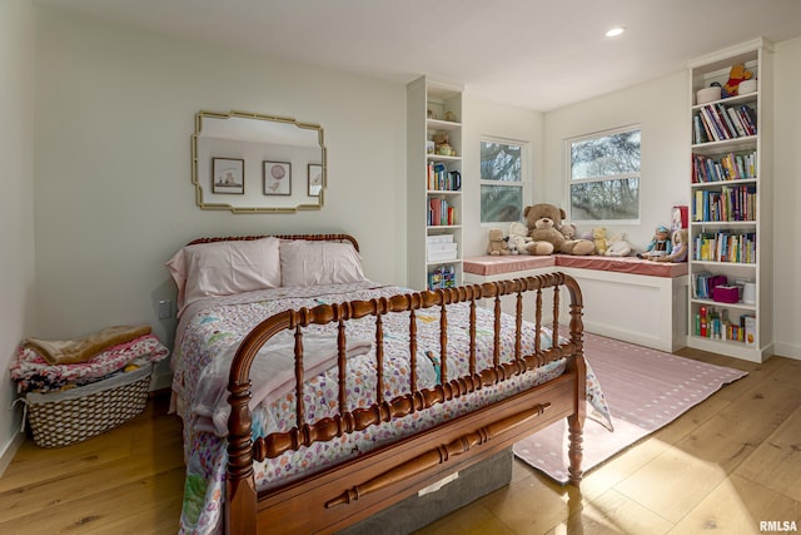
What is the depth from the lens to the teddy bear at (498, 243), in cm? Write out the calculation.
Edges: (498, 228), (498, 256)
Actual size across the view ≈ 30.9 cm
Size in the image = 256 - 228 = 28 px
Focal length ≈ 420 px
Depth = focal length · actual size / size in the image = 420 · 30.9 / 28 = 463.5 cm
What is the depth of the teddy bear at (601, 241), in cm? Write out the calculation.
Edges: (598, 227), (601, 255)
Actual size across the view ≈ 30.0 cm
Size in the image = √((601 - 598)² + (255 - 227)²) = 28 px
Depth = focal length · actual size / size in the image = 420 · 30.0 / 28 = 450.0 cm
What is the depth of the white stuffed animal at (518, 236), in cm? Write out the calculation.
Edges: (519, 221), (519, 254)
Actual size across the view ≈ 36.4 cm
Size in the image = 254 - 221 = 33 px
Depth = focal length · actual size / size in the image = 420 · 36.4 / 33 = 463.3 cm
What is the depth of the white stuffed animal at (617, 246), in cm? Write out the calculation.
Edges: (606, 249), (632, 249)
Actual size across the view ≈ 27.1 cm
Size in the image = 632 - 606 = 26 px
Depth = focal length · actual size / size in the image = 420 · 27.1 / 26 = 437.8 cm
